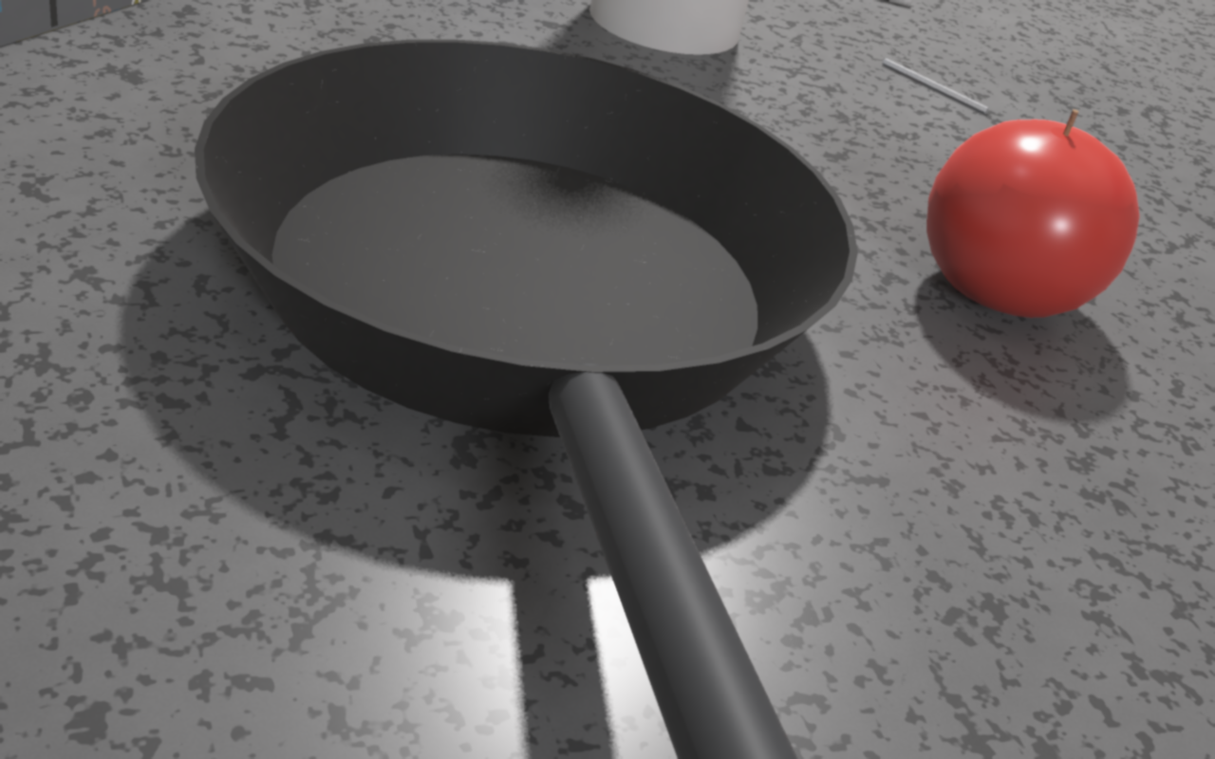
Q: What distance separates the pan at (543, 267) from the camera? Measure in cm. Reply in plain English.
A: Around 50.7 centimeters.
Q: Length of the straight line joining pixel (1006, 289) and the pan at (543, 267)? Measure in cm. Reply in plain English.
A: Estimated: 18.3 centimeters.
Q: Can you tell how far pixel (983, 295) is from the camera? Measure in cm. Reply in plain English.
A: I'd say 52.8 centimeters.
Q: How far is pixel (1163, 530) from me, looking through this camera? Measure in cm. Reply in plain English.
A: About 44.9 centimeters.
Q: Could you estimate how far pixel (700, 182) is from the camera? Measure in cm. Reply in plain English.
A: About 55.9 centimeters from the camera.
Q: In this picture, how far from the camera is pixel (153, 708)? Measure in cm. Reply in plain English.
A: Pixel (153, 708) sits about 31.8 centimeters away.
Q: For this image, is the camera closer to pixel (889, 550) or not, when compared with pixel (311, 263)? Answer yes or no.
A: Yes.
